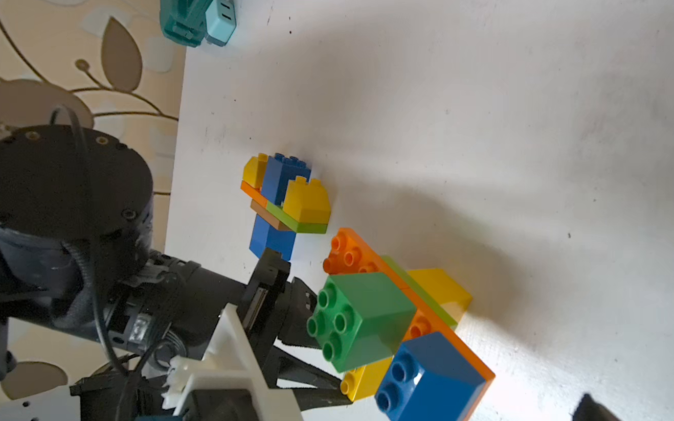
Input: How far are point 437,45 and point 313,44 from each other (inches)? Digits only.
Output: 6.1
Input: How much further away from here is point 187,297 than point 544,39 (inches)? Digits only.
Output: 2.3
Input: Range to point 489,8 (inches)? Digits only.
Output: 8.4
Input: Please compute the straight-line distance between point 267,222 and point 489,8. (Unit: inches) Digits only.
Output: 10.2
Input: Quick one: point 267,222 nearer the lens than point 437,45? (Y/N)
Output: N
Input: Going by depth from the camera, is point 313,44 the nearer one relative to point 411,381? (Y/N)
Output: N
Input: Let me check the distance from point 544,39 to point 411,381. (Unit: inches) Digits only.
Output: 7.3
